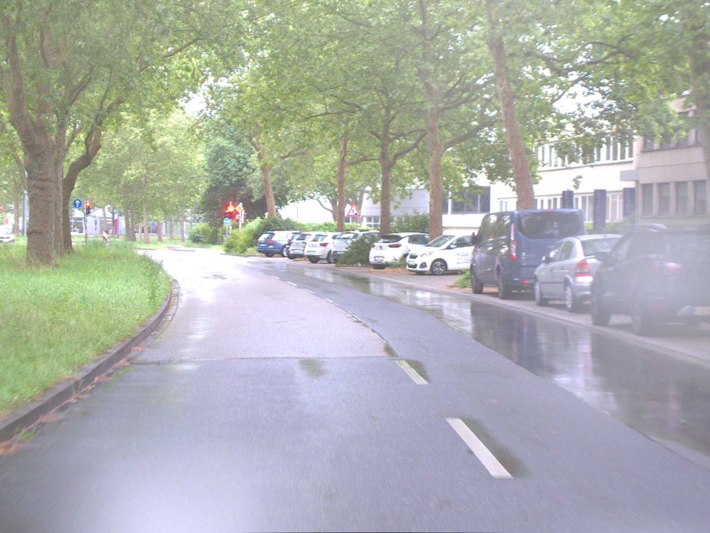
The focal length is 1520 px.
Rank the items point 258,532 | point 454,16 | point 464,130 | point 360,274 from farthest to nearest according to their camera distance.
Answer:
point 464,130, point 360,274, point 454,16, point 258,532

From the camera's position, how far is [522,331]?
33.5 metres

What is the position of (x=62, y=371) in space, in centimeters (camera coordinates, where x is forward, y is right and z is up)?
(1447, -278, -99)

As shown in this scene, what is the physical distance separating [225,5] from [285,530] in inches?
1829

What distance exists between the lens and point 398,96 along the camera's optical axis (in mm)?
59419

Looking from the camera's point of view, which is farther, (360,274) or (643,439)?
(360,274)

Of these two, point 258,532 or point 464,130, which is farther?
point 464,130

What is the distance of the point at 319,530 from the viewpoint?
8.06 metres

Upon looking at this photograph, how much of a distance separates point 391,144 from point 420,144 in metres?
1.73

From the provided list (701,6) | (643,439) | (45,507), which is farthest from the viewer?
(701,6)

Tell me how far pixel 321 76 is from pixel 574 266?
1185 inches

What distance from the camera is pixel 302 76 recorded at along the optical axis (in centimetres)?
5505

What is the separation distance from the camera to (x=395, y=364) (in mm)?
18199

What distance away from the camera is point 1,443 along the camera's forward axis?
10848mm

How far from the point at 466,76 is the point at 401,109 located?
8675 mm

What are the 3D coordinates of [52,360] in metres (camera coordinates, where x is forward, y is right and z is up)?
(16.21, -3.22, -1.00)

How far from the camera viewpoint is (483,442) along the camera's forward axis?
11.3 meters

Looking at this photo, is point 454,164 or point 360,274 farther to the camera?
point 454,164

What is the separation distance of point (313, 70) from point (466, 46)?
765 cm

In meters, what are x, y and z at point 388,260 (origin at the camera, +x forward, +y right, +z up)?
(56.67, 1.26, 0.24)

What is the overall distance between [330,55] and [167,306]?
1231 inches

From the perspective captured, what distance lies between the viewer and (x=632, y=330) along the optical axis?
913 inches

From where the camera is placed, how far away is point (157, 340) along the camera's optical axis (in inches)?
883
